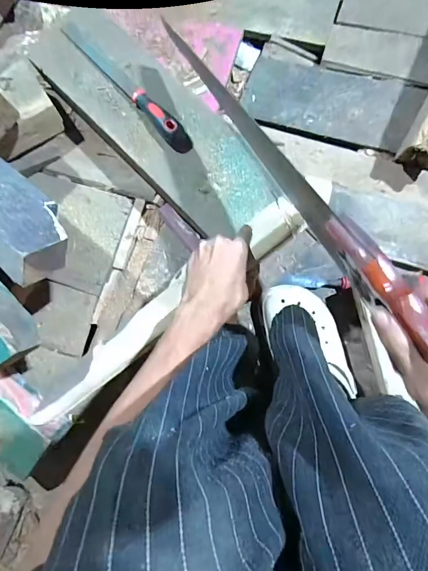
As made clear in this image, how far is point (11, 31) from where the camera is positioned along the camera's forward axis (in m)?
0.721

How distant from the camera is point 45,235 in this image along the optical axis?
17.45 inches

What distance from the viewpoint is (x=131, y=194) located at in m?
0.655

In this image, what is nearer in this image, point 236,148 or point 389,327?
point 389,327

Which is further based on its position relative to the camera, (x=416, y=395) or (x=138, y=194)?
(x=138, y=194)

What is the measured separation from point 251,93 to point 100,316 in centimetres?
49.4

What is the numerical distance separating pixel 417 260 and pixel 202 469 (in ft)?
1.796

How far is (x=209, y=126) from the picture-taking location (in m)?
0.568

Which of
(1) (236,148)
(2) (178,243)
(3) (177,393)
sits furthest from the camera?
(2) (178,243)

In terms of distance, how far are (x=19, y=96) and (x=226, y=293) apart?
51.5 centimetres

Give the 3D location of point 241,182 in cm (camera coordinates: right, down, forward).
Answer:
(4.1, -15.3, 54.7)

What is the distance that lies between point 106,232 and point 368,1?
0.651 m

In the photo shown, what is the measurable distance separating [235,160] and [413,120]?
32.7 centimetres

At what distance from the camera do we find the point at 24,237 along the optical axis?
430 mm

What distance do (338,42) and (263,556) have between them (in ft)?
2.602

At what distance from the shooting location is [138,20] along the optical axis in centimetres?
71.7

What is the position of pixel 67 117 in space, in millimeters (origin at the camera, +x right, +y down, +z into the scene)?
(-270, -309, 673)

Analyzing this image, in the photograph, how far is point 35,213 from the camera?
471 millimetres

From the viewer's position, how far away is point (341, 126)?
25.76 inches

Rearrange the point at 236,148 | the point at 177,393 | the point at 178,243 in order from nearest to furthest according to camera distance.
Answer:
the point at 177,393
the point at 236,148
the point at 178,243

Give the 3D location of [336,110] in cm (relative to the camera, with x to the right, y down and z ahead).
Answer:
(22.0, -31.5, 65.8)

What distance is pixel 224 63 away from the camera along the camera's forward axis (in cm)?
68.6

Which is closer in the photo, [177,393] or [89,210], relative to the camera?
[177,393]
